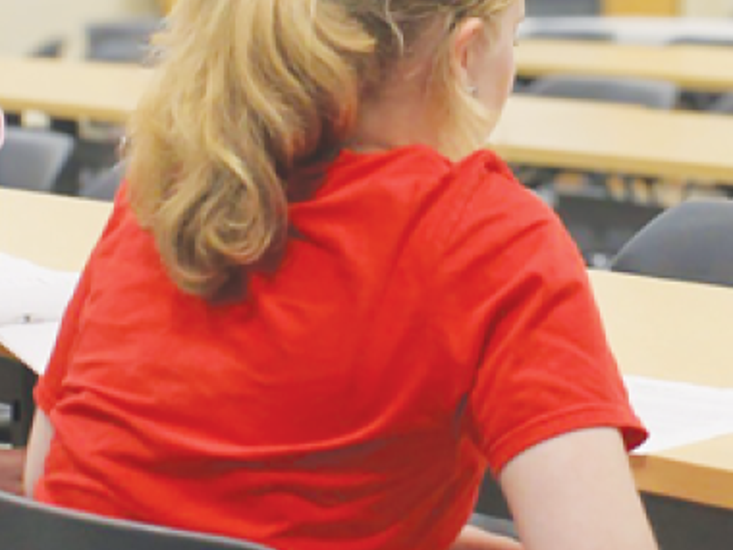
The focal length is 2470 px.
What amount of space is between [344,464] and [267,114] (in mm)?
258

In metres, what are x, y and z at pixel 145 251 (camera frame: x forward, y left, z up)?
(1.90, 0.17, 0.02)

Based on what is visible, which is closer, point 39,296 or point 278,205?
point 278,205

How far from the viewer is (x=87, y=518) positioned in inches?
65.1

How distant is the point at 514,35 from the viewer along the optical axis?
1.92 meters

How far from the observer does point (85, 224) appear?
3.59m

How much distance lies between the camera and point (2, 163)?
4.46 metres

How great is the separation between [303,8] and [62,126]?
5810 millimetres

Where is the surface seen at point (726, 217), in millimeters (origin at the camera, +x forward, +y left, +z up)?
(3345, -490, 79)

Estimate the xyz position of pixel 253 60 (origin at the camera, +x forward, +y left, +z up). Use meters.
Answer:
(1.80, 0.08, 0.15)

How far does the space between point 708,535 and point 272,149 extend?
661 mm

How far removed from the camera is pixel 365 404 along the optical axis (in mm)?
1758

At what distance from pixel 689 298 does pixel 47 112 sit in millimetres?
3888

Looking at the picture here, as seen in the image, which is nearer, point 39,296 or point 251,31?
point 251,31

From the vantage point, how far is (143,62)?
6.69 ft

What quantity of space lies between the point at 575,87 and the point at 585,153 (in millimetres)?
1486

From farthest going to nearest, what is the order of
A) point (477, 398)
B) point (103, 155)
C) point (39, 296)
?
1. point (103, 155)
2. point (39, 296)
3. point (477, 398)

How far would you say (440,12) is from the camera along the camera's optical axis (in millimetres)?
1838

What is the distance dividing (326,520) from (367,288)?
0.56 ft

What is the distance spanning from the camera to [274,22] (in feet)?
5.89

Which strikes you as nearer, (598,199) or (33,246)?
(33,246)

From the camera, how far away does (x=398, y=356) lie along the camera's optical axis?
1749 millimetres

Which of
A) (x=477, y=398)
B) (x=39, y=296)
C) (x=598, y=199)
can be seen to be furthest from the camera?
(x=598, y=199)
